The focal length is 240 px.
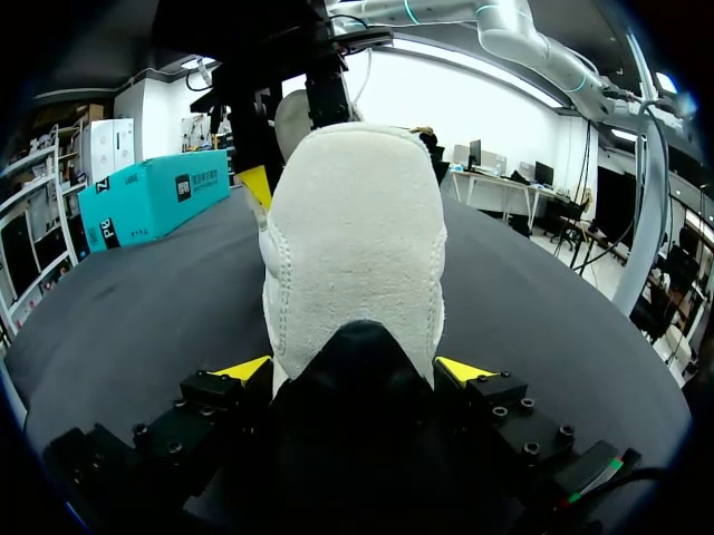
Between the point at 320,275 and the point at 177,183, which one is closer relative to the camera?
the point at 320,275

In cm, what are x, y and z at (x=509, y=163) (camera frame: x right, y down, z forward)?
(260.4, -185.8, 303.7)

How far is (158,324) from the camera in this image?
0.472 ft

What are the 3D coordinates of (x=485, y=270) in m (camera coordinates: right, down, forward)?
(0.148, -0.003, 0.239)

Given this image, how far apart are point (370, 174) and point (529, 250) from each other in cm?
35.5

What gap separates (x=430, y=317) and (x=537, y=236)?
404.7 cm

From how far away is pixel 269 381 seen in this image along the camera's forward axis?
9.2 cm

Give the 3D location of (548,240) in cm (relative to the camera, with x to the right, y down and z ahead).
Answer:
(312.3, -53.3, 283.6)

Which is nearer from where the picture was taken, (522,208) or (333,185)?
(333,185)

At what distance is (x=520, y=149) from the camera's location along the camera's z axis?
291.8cm

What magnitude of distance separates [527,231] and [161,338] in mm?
3910

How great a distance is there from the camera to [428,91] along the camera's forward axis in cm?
246.3

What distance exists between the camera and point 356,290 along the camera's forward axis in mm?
75

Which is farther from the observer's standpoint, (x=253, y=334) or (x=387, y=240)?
(x=253, y=334)

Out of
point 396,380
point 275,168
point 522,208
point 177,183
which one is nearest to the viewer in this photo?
point 396,380

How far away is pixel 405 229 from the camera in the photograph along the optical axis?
0.074 metres

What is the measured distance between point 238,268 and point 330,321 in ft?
0.647

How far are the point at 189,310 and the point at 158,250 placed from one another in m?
0.216

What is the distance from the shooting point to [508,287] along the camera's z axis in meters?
0.207

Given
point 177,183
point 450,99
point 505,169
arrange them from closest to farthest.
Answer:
1. point 177,183
2. point 450,99
3. point 505,169

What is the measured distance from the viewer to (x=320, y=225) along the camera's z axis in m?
0.074

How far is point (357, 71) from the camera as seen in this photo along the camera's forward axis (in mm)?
2218

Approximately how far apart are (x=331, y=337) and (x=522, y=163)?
4.610 m
